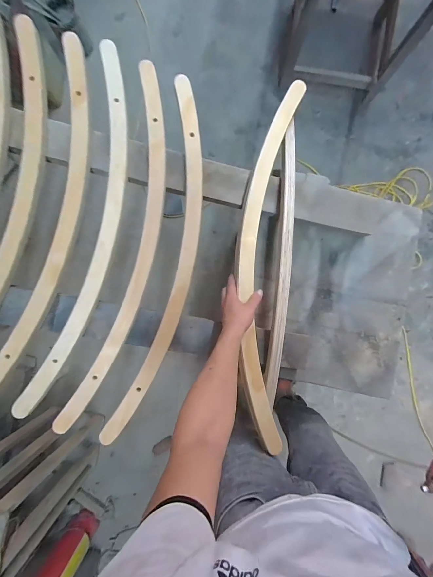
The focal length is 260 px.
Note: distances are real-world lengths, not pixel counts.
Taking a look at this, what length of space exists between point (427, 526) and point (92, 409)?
5.977 feet

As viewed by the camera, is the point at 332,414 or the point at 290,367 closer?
the point at 290,367

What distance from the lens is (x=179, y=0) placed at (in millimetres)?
1404

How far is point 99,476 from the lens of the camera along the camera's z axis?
1278 mm

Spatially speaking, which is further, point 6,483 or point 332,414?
point 332,414

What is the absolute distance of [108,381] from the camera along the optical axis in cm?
125.6

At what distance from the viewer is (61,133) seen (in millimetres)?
640

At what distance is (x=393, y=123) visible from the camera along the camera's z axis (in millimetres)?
1355

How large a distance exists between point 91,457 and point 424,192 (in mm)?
2095

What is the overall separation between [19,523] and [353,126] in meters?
2.134

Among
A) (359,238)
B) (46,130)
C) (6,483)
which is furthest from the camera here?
(6,483)

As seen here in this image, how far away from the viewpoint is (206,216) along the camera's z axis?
125.9cm

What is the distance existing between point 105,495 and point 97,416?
0.412 m

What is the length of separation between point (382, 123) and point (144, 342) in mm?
1609

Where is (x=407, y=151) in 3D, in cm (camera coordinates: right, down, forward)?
(99.4, -71.5, 134.3)

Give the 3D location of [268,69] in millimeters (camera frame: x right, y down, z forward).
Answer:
(272, -1140, 1345)

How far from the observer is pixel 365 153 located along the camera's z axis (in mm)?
1327

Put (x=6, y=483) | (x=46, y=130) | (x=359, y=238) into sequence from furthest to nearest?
(x=6, y=483) → (x=359, y=238) → (x=46, y=130)

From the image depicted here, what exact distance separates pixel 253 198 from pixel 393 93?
1377 mm

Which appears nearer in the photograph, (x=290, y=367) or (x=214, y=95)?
(x=290, y=367)

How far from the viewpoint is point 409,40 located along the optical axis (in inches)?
41.41

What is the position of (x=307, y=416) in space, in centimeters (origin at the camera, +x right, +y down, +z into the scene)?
(30.6, 43.0, 86.8)

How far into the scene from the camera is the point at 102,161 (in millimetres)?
665
